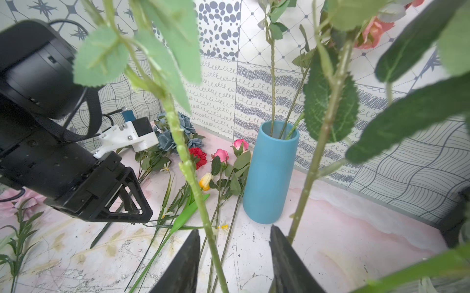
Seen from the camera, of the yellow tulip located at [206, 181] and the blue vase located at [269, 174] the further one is the yellow tulip.
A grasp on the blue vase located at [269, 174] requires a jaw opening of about 0.080 m.
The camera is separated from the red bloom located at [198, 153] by 0.486 m.
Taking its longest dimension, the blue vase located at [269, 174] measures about 0.216 m.
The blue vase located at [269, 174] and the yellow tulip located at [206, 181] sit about 0.188 m from each other.
